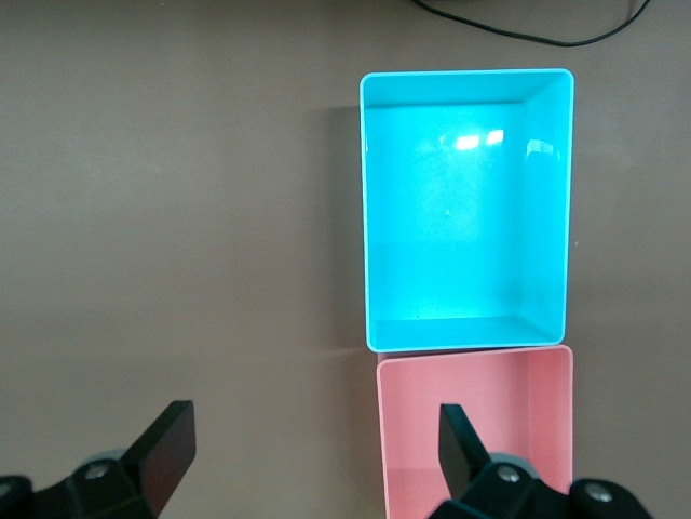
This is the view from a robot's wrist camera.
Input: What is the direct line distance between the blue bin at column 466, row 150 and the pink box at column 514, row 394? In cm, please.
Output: Just about 35.9 centimeters.
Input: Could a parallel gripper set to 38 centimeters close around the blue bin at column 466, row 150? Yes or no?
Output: yes
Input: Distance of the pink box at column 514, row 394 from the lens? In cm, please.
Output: Roughly 61.3 centimeters.
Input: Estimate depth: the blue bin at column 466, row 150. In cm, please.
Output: It's about 57.4 centimeters away.
